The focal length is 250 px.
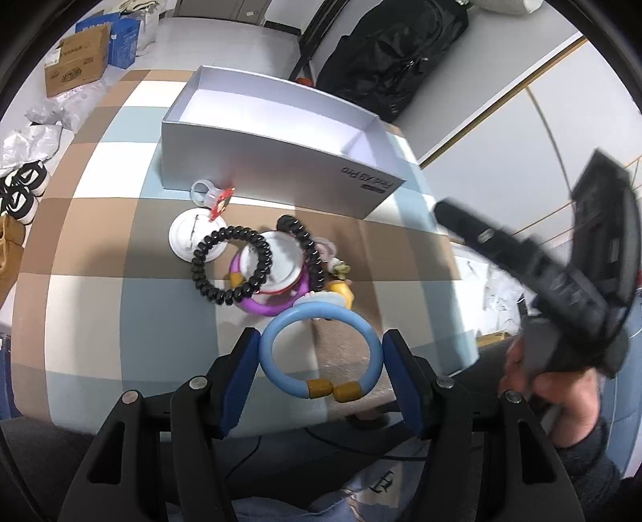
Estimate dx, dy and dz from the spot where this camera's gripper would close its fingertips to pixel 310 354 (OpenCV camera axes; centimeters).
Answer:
(-0.6, 1.9, 3.0)

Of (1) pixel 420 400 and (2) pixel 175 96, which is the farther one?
(2) pixel 175 96

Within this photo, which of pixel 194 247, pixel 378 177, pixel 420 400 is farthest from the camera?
pixel 378 177

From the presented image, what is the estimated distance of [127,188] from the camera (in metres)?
0.136

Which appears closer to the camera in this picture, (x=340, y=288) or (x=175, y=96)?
(x=340, y=288)

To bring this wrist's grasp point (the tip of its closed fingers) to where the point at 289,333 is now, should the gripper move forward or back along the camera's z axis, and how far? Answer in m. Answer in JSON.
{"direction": "forward", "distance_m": 0.029}

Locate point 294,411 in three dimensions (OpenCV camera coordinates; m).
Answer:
(-0.017, 0.088, 0.140)

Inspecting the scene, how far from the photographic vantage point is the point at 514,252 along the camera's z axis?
0.090m

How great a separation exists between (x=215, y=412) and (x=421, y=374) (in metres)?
0.071

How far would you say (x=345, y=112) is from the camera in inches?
8.21

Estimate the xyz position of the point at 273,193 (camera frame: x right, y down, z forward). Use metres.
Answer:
(-0.036, -0.062, 0.182)

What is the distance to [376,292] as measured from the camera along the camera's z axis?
207 millimetres

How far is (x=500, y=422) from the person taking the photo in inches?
2.02

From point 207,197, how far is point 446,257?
10.57 inches

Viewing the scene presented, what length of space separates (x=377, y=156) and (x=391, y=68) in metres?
0.348

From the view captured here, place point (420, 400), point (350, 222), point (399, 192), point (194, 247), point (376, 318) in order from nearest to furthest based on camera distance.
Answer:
point (420, 400)
point (194, 247)
point (376, 318)
point (350, 222)
point (399, 192)

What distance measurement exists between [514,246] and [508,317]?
5.011ft

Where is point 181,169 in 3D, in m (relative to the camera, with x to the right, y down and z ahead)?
(-0.095, -0.072, 0.140)

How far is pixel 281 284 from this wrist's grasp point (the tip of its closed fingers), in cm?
4.0

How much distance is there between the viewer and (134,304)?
0.119m

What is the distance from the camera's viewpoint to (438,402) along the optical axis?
67 mm

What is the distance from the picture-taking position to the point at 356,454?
0.320 meters

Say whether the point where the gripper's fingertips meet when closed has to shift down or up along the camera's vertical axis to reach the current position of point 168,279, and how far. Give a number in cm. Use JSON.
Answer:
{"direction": "up", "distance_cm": 3.1}

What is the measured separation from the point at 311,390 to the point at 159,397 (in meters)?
0.065

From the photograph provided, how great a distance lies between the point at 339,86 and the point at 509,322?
150.3cm

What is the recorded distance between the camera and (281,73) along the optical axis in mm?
1038

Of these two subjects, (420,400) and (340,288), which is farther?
(340,288)
